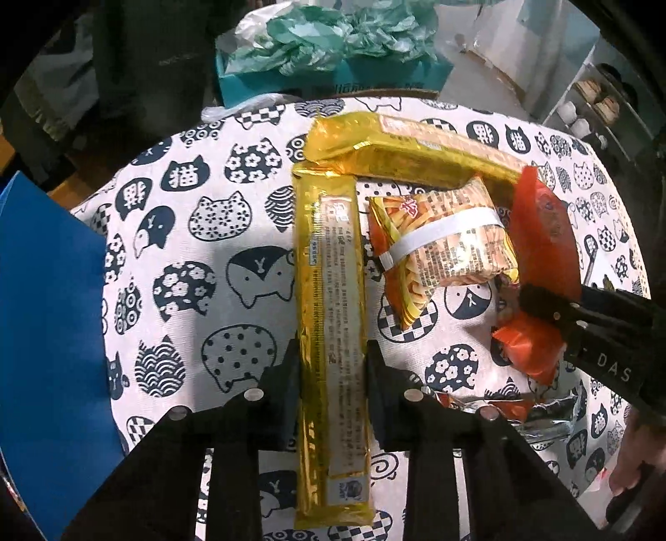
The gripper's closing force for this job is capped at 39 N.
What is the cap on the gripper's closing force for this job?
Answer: The closing force is capped at 39 N.
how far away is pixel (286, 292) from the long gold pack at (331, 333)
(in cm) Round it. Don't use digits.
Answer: Four centimetres.
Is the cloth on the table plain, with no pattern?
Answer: No, it is printed with dark designs.
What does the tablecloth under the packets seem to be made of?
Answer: Woven fabric
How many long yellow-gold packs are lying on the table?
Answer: There are two long yellow-gold packs.
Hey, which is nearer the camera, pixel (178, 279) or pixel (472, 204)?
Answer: Pixel (472, 204).
